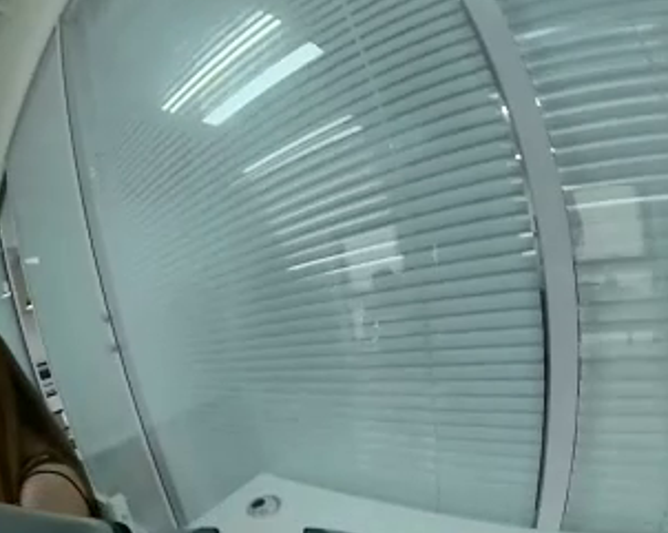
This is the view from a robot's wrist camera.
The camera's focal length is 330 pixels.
Can you tell if point (379, 273) is more than 9.5in away from the camera? Write 1 for yes and 0 for no.
1
From the camera's point of view, which is nearer: point (100, 98) or point (288, 509)?
Point (288, 509).
In terms of distance to the camera, which is greater: point (102, 425) or point (503, 456)?
Point (102, 425).
For this image, determine the depth of point (514, 436). No need to be exact.
15in.
Measure point (514, 436) to point (379, 273), straight line. No need to be exact.
11in.
